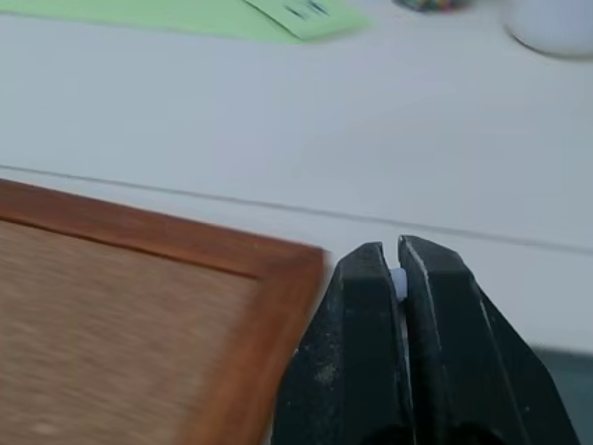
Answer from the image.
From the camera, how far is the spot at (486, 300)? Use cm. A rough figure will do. about 7 cm
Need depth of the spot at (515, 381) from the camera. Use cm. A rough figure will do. about 6 cm
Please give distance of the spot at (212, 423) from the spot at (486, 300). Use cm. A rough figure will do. about 10 cm
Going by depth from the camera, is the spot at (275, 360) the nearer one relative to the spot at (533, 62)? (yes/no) yes
